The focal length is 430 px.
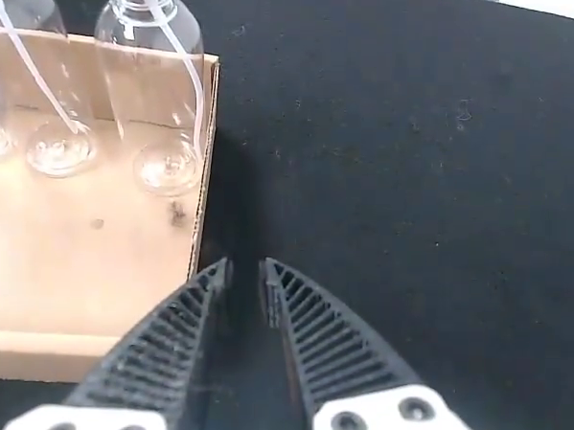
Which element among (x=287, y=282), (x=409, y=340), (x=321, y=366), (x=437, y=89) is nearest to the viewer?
(x=321, y=366)

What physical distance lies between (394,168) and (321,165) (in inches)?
2.02

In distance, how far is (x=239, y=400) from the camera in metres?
0.215

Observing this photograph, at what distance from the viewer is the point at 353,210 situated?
0.922ft

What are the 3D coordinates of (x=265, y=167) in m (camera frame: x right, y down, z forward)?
(-0.014, -0.032, 0.293)

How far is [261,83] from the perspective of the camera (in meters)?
0.333

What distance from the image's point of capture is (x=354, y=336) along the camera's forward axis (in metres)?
0.102

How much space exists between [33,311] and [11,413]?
4.9cm

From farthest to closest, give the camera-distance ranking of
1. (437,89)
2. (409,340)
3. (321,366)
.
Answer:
(437,89)
(409,340)
(321,366)

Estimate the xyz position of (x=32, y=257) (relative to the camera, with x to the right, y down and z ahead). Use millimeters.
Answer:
(-139, 23, 236)

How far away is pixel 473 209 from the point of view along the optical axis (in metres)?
0.293

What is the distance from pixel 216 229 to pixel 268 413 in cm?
10.8

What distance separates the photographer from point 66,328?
21.9cm

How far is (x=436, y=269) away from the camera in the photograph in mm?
264

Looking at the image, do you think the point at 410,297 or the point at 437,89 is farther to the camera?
the point at 437,89

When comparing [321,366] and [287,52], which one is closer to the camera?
[321,366]

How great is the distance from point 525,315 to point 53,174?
290 mm

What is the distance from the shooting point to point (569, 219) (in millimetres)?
300

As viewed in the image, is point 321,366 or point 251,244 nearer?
point 321,366

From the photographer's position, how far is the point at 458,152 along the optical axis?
1.045 ft

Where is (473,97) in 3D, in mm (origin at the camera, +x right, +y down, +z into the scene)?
(149, -94, 353)

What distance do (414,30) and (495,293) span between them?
244mm

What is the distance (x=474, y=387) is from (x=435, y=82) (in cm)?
23.4
